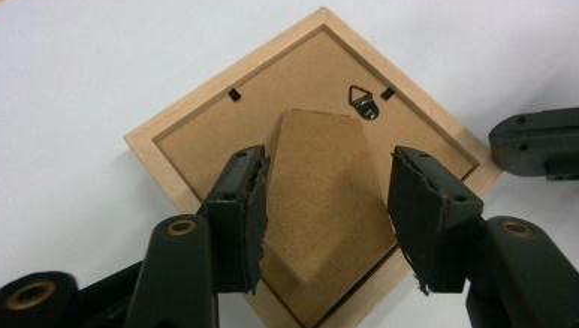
Is point (469, 255) located more distant from the camera compared to point (350, 54)? Yes or no?
Answer:
No.
Give me the range from the camera to point (489, 48). I need it in millimeters. No need to be exact.
Answer:
About 199 mm.
I want the one farther from the camera, point (103, 128) or point (334, 315).
Answer:
Point (103, 128).
So how far away from us is point (240, 225) in this picture? I need it in millimeters. No need to be exact.
Answer:
About 75 mm.
Has point (14, 204) got more than 300 mm of space between it and the camera? Yes or no?
Answer:
No.
